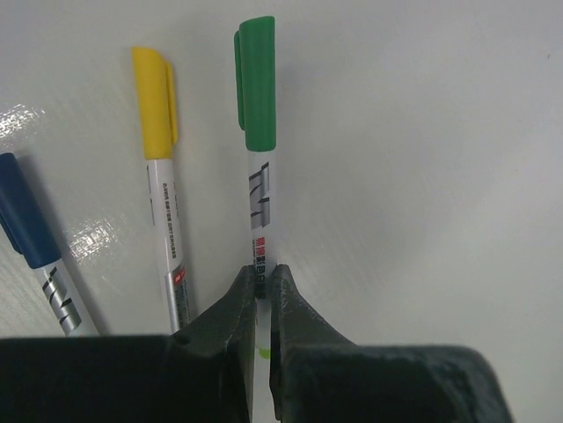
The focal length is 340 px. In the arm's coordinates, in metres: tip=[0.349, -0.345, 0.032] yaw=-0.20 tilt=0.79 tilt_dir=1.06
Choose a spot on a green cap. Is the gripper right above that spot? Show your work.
Green cap: pixel (255, 55)
Where the gripper would land: (267, 272)
Offset right in the picture ≈ -0.013 m
Offset up in the picture ≈ 0.077 m
Picture right, in the arm's axes = (cos(yaw), sin(yaw)) = (cos(-0.20), sin(-0.20)) = (0.980, -0.199)
Picture up, in the arm's axes = (-sin(yaw), cos(yaw)) = (0.199, 0.980)
Move = offset right * picture right + offset up * picture up = -0.013 * (0.980, -0.199) + 0.077 * (0.199, 0.980) = (0.003, 0.078) m
Goal = tip + move = (0.349, -0.345) + (0.003, 0.078) = (0.352, -0.267) m
Length of the move = sqrt(0.003^2 + 0.078^2) = 0.078 m
Lined up (within 0.02 m)? 0.078 >= 0.02, so no
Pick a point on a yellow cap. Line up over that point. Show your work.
Yellow cap: pixel (153, 70)
Where the gripper would land: (267, 272)
Offset right in the picture ≈ -0.045 m
Offset up in the picture ≈ 0.080 m
Picture right, in the arm's axes = (cos(yaw), sin(yaw)) = (cos(-0.20), sin(-0.20)) = (0.980, -0.199)
Picture up, in the arm's axes = (-sin(yaw), cos(yaw)) = (0.199, 0.980)
Move = offset right * picture right + offset up * picture up = -0.045 * (0.980, -0.199) + 0.080 * (0.199, 0.980) = (-0.028, 0.087) m
Goal = tip + move = (0.349, -0.345) + (-0.028, 0.087) = (0.321, -0.258) m
Length of the move = sqrt((-0.028)^2 + 0.087^2) = 0.091 m
Already lined up (within 0.02 m)? 0.091 >= 0.02, so no
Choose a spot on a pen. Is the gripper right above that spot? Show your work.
Pen: pixel (22, 220)
Where the gripper would land: (267, 272)
Offset right in the picture ≈ -0.090 m
Offset up in the picture ≈ 0.023 m
Picture right, in the arm's axes = (cos(yaw), sin(yaw)) = (cos(-0.20), sin(-0.20)) = (0.980, -0.199)
Picture up, in the arm's axes = (-sin(yaw), cos(yaw)) = (0.199, 0.980)
Move = offset right * picture right + offset up * picture up = -0.090 * (0.980, -0.199) + 0.023 * (0.199, 0.980) = (-0.084, 0.040) m
Goal = tip + move = (0.349, -0.345) + (-0.084, 0.040) = (0.265, -0.305) m
Length of the move = sqrt((-0.084)^2 + 0.040^2) = 0.093 m
Lined up (within 0.02 m)? 0.093 >= 0.02, so no
